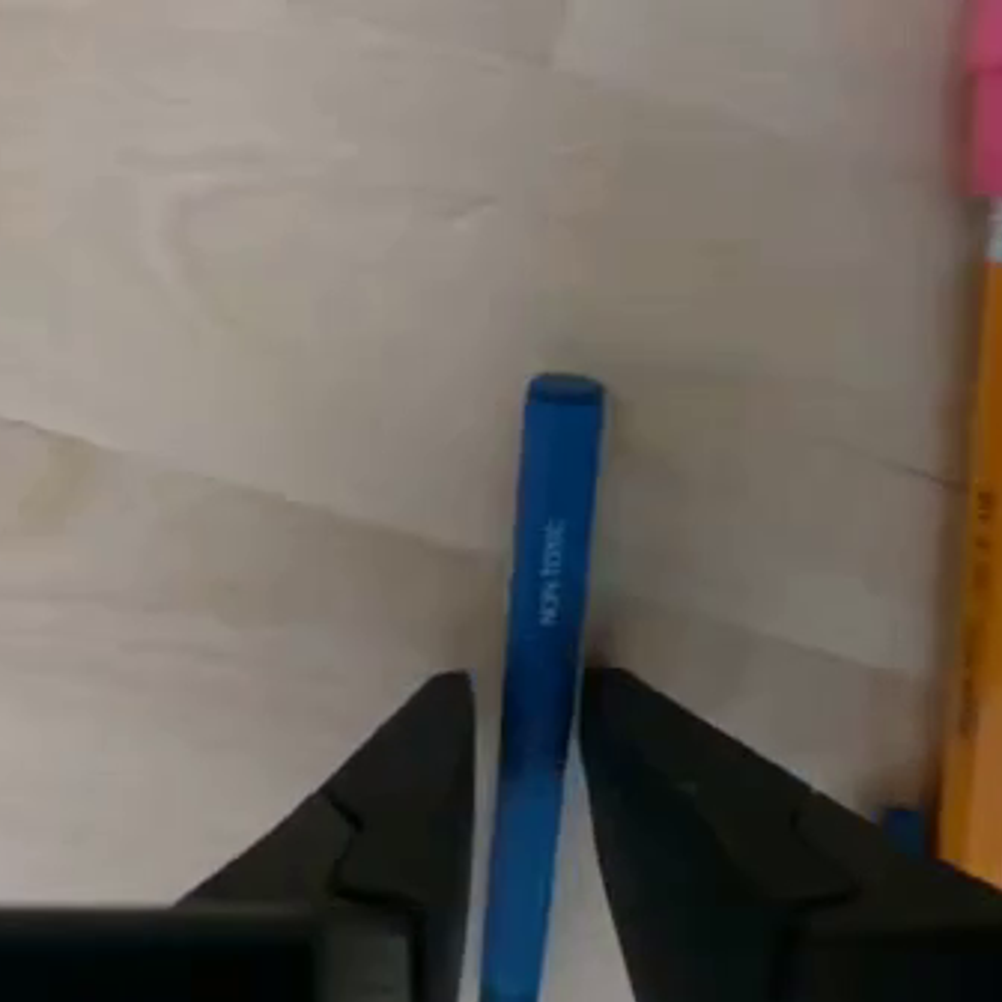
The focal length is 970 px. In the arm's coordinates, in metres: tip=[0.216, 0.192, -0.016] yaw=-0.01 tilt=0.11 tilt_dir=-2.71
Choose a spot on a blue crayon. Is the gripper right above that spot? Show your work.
Blue crayon: at (532, 642)
Where the gripper would land: (526, 705)
Error right in the picture ≈ 0.000 m
Error up in the picture ≈ 0.013 m
Picture right, in the arm's axes = (cos(yaw), sin(yaw)) = (cos(-0.01), sin(-0.01)) = (1.000, -0.010)
Picture up, in the arm's axes = (-sin(yaw), cos(yaw)) = (0.010, 1.000)
Move = error right × picture right + error up × picture up = 0.000 × (1.000, -0.010) + 0.013 × (0.010, 1.000) = (0.000, 0.013) m
Target = tip + move = (0.216, 0.192) + (0.000, 0.013) = (0.216, 0.205) m
Distance to move = √(0.000² + 0.013²) = 0.013 m
Lined up (within 0.02 m)? 0.013 < 0.02, so yes
